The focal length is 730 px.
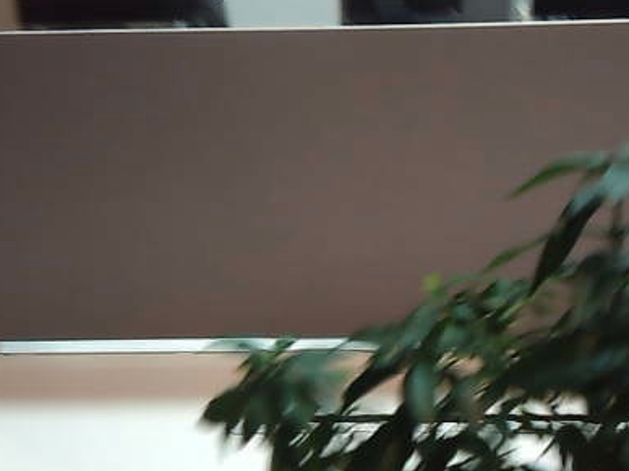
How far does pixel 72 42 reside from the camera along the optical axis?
0.756 metres

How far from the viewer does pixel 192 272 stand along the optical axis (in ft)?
2.700

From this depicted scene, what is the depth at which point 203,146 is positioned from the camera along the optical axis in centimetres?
77.3

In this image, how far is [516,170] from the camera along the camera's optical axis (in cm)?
73.7

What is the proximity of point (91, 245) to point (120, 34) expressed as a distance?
0.743 ft

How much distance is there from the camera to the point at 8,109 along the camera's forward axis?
2.576 feet

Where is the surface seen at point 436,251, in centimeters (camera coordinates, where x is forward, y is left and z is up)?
(77.8, -13.1, -1.7)

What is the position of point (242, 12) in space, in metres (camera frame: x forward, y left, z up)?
(2.467, 0.231, 0.729)

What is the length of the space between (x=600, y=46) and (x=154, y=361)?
571 millimetres

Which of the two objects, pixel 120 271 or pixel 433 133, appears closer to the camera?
pixel 433 133

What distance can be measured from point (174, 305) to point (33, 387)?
162 mm

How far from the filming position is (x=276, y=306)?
0.825 m

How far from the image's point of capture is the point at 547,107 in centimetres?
71.3

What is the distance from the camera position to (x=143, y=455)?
66.7 centimetres

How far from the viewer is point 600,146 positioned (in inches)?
28.25

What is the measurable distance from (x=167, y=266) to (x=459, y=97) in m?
0.362

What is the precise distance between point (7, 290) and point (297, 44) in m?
0.425

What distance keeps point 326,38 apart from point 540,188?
26.3 cm

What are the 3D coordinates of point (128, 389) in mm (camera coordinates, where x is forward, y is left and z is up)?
(779, 189, -159)

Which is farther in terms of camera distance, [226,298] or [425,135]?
[226,298]
